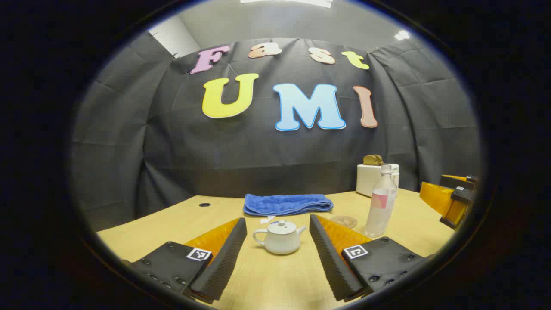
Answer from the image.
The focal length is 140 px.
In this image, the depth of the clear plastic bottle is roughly 22 centimetres.
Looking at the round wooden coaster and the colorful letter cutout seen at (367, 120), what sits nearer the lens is the round wooden coaster.
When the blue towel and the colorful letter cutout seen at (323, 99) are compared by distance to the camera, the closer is the blue towel.
